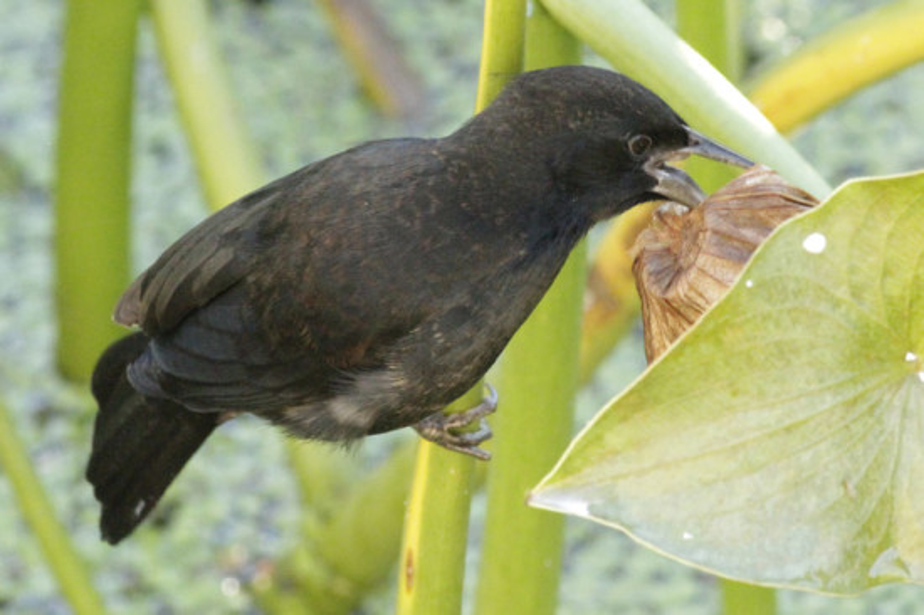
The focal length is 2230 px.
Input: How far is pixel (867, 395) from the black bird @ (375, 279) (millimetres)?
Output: 166 millimeters
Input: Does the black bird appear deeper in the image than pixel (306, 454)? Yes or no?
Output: no
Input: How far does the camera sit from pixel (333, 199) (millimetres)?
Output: 579 millimeters
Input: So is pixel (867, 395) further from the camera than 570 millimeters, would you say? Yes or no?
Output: no
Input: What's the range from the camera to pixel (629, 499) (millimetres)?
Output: 431 millimeters
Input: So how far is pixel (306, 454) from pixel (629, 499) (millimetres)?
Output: 399 millimeters
